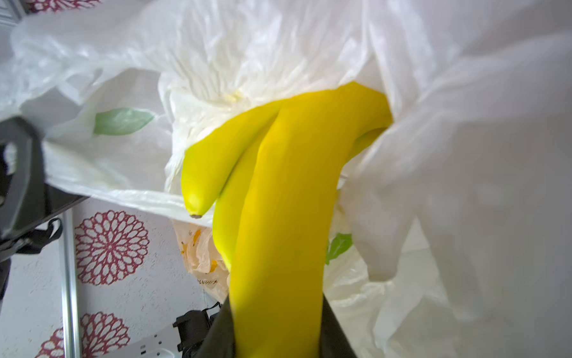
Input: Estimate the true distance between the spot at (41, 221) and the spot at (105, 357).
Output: 38.2 cm
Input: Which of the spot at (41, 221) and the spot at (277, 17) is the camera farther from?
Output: the spot at (41, 221)
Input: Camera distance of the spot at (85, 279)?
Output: 60.0 cm
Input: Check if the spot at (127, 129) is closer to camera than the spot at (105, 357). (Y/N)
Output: Y
